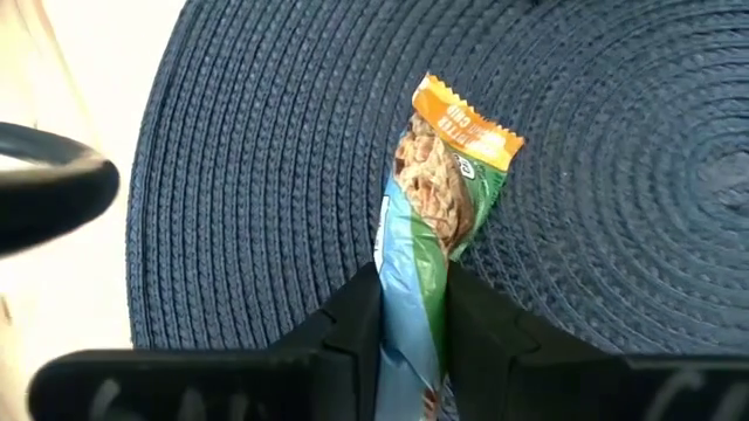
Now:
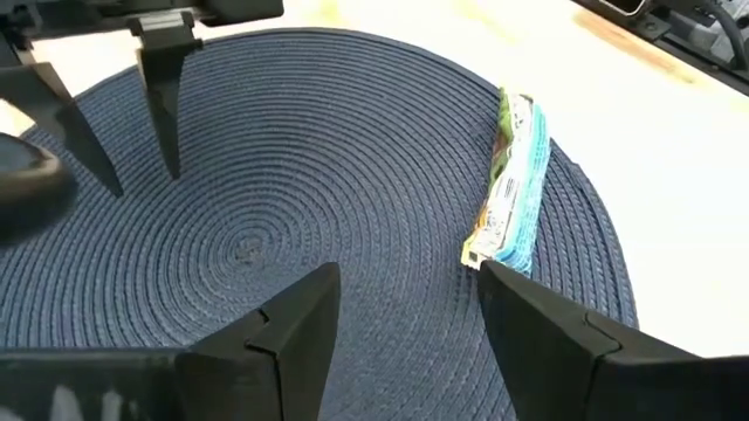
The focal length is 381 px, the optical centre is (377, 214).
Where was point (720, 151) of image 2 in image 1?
out of view
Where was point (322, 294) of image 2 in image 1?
on the gripper
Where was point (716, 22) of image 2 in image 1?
out of view
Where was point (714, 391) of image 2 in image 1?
on the gripper
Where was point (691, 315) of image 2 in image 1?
out of view
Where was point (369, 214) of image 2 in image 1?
out of view
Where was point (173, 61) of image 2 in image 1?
moved
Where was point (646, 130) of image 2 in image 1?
out of view
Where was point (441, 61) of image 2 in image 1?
out of view
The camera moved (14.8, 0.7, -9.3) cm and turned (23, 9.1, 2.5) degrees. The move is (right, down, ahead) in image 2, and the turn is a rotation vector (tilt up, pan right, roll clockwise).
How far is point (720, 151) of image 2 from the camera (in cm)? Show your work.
Match in image 1: out of view, so can't triangulate
Estimated depth ≈ 23.8 cm
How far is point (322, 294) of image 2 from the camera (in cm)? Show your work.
Match in image 1: it moves with the camera, so can't triangulate
Estimated depth ≈ 8.4 cm
